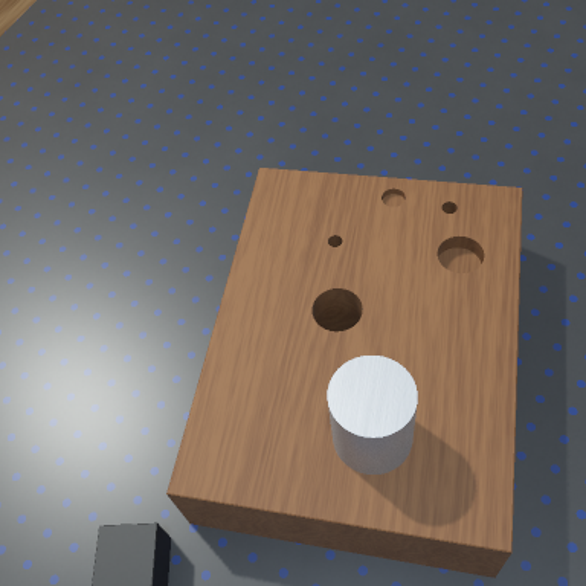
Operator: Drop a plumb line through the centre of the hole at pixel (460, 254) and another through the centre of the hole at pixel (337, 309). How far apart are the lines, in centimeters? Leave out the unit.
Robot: 7.0
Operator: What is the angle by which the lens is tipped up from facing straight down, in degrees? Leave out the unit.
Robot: 33
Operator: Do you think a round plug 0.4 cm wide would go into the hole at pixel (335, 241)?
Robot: Yes
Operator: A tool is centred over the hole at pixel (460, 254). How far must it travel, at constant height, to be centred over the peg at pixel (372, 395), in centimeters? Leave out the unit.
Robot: 10.8
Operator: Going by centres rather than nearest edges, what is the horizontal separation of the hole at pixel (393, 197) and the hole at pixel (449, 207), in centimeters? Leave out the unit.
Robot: 3.0
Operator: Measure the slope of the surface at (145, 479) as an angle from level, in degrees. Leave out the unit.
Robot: 0
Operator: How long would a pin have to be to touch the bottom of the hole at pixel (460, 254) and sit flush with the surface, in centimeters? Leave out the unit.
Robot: 1.0
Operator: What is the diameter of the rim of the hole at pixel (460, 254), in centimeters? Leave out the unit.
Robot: 2.3
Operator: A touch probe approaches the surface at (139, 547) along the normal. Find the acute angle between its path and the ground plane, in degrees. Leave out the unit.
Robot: 90
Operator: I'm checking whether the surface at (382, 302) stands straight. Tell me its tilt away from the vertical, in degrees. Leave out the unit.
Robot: 90
